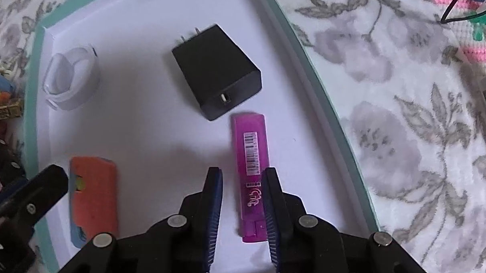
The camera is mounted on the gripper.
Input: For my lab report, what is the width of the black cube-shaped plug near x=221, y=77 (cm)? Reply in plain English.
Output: From the image, the width of the black cube-shaped plug near x=221, y=77 is estimated at 4.0 centimetres.
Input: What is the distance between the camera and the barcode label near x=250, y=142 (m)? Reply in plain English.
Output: The barcode label near x=250, y=142 lies at roughly 0.151 metres from the camera.
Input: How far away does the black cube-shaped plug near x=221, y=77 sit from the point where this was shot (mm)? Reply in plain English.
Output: The camera sees the black cube-shaped plug near x=221, y=77 at a depth of 147 millimetres.
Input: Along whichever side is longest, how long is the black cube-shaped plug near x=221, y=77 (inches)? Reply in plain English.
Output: End to end, the black cube-shaped plug near x=221, y=77 spans about 2.2 inches.
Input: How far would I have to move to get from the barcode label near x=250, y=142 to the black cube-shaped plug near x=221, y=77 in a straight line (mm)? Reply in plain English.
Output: The segment joining the barcode label near x=250, y=142 and the black cube-shaped plug near x=221, y=77 has a length of 43 millimetres.
